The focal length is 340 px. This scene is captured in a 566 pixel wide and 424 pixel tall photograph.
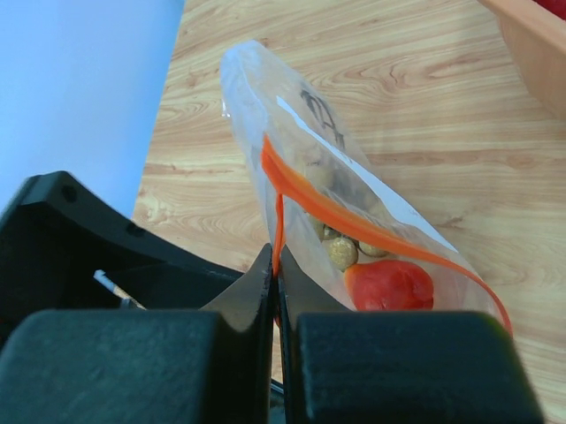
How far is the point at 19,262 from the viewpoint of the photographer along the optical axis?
129mm

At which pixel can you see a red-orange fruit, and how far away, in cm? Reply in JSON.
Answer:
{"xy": [390, 283], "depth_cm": 19.7}

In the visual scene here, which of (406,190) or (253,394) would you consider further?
(406,190)

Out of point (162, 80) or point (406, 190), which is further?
point (162, 80)

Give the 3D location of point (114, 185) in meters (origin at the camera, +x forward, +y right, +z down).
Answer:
(0.707, -0.341, -0.051)

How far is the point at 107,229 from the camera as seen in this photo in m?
0.151

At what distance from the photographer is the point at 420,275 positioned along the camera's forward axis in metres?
0.204

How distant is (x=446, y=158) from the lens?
0.325m

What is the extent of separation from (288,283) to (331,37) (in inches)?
17.10

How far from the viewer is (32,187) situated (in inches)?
5.59

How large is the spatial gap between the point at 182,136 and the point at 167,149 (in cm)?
4.7

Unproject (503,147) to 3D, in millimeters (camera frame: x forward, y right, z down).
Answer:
(296, 196, -55)

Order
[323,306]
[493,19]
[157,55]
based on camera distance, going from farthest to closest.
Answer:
[157,55], [493,19], [323,306]

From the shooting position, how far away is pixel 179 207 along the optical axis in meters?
0.592

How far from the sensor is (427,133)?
342 millimetres

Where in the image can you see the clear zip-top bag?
(293, 140)

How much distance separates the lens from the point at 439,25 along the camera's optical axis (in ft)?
1.171

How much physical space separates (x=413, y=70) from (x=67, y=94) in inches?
23.86

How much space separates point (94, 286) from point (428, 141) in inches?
12.34
